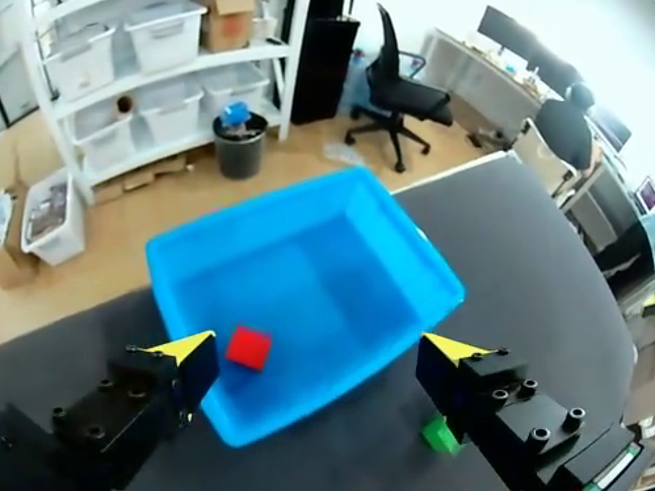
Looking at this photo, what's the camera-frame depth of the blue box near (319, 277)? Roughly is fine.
Approx. 284mm
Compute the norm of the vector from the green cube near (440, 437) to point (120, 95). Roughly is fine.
Approx. 1327mm
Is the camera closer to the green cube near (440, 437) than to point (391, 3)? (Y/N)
Y
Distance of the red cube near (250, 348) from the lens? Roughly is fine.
Approx. 205mm
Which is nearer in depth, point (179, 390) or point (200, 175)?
Point (179, 390)
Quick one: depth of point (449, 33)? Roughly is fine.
Approx. 1769mm
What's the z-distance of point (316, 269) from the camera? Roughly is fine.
Approx. 288mm
